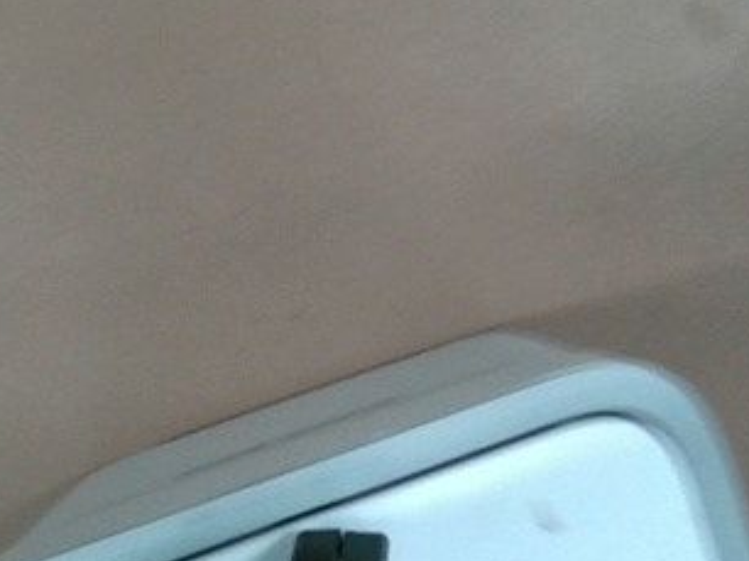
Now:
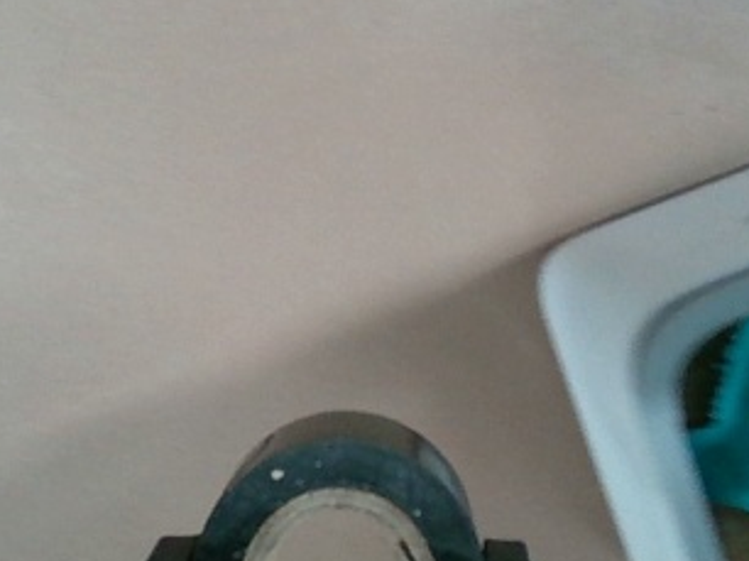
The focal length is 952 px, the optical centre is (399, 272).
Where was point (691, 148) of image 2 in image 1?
[268, 355]
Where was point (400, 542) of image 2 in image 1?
moved
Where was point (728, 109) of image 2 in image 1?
[310, 312]
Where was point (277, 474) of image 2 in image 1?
moved
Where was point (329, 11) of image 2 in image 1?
out of view
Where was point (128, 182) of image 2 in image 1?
out of view
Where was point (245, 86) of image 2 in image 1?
out of view
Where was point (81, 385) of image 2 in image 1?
out of view
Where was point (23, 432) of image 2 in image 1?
out of view
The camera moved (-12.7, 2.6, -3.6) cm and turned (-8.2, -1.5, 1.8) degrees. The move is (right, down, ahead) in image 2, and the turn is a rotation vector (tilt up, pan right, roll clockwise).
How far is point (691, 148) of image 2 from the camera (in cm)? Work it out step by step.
Match in image 1: (268, 355)
Lens distortion: small
Without the rotation = (268, 355) rotated by (8.2, 1.5, -1.8) degrees = (294, 222)
Parallax in x = 294 - 691 = -397 px
Pixels from centre = 294 - 399 = -105 px
Depth = (focal length * move right - pixels from centre * move ahead) / parallax = (952 * (-12.7) - (-105) * (-3.6)) / (-397) = (-12090.4 - 378) / (-397) = -12468.4 / (-397) = 31.4 cm
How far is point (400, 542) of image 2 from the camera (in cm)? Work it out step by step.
Match in image 1: it moved, so can't triangulate
Depth: about 14.8 cm
